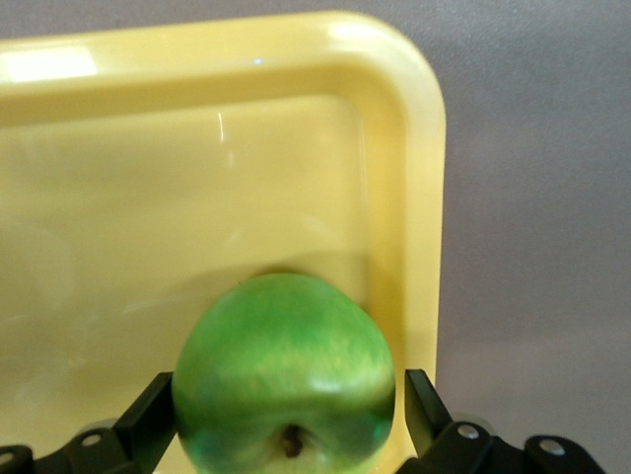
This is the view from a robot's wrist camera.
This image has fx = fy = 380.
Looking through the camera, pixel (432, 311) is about 5.9 inches away.
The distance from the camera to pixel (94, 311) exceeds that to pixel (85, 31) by 1.5 inches.
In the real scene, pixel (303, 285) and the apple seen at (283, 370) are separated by 1.4 inches, point to point.
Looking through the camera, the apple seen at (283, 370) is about 4.5 inches away.
